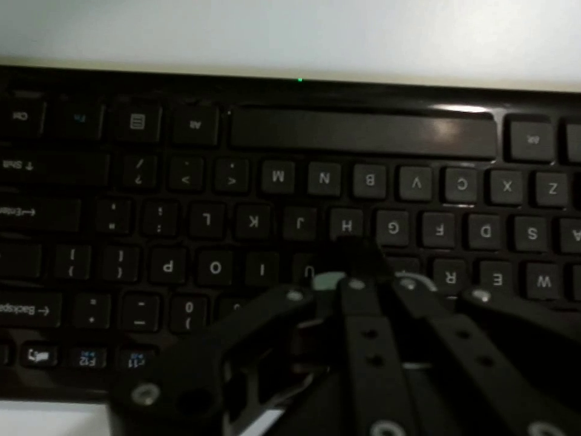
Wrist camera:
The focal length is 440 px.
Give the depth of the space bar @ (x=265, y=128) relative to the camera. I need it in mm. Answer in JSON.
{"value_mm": 183}
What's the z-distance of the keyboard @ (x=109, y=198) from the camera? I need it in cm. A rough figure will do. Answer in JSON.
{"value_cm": 18}
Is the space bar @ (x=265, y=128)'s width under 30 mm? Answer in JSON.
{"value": true}
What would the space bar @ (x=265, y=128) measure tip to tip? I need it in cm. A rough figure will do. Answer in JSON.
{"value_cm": 11}
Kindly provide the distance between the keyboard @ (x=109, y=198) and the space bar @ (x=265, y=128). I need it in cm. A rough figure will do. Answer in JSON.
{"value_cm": 7}
